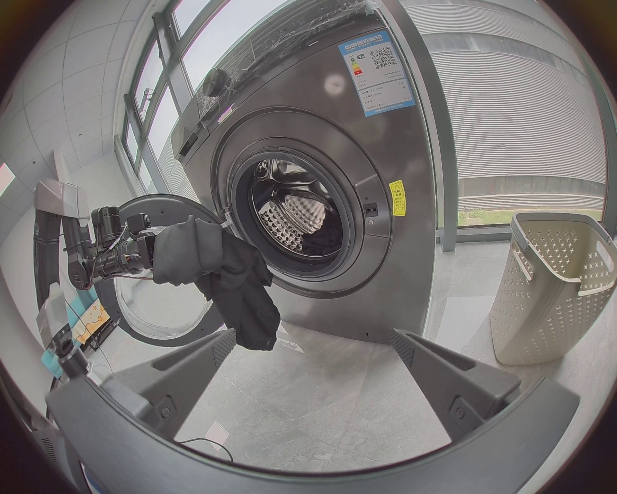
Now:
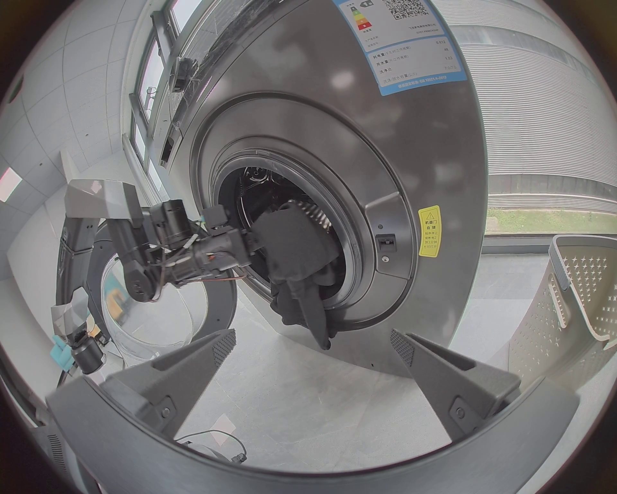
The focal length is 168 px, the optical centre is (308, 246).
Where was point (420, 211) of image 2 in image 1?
[390, 184]
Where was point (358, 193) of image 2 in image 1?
[350, 176]
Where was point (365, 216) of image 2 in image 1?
[355, 191]
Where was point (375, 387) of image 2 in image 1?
[371, 358]
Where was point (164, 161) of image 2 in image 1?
[179, 156]
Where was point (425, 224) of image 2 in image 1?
[394, 193]
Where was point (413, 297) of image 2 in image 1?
[394, 253]
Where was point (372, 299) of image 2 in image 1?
[363, 260]
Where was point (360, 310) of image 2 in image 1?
[354, 273]
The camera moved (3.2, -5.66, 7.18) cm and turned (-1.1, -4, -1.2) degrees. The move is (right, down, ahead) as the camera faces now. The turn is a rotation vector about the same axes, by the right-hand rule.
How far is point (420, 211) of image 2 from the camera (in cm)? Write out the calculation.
Same point in image 1: (390, 184)
Lens distortion: too large to triangulate
Depth ≈ 12.9 cm
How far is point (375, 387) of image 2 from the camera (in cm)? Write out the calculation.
Same point in image 1: (371, 358)
Lens distortion: too large to triangulate
Depth ≈ 37.1 cm
